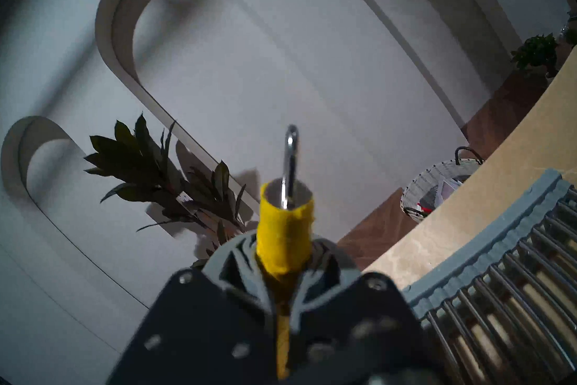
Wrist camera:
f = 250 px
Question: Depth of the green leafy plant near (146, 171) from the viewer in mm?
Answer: 1214

